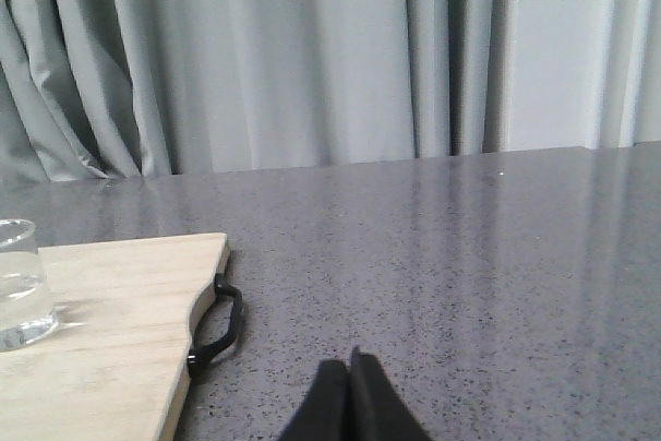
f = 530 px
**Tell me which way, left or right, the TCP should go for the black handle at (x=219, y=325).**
Confirmed: left.

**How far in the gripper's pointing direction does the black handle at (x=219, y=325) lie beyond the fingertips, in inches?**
8.1 inches from the fingertips.

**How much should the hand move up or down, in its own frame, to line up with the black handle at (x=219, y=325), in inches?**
It's 3.7 inches down.

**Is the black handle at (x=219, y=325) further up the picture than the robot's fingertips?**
Yes.

